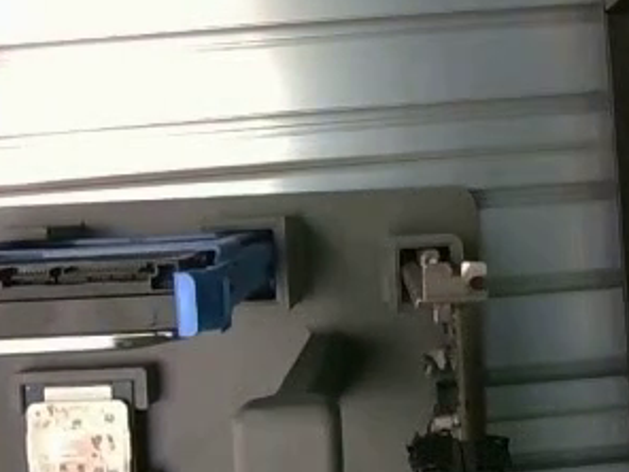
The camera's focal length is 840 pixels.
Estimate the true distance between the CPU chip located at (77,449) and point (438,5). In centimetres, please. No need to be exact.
25 cm
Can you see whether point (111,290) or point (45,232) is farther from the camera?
point (45,232)
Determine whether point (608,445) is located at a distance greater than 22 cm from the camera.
yep
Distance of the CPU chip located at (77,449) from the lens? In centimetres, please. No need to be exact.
37 cm
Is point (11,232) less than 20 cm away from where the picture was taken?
nope
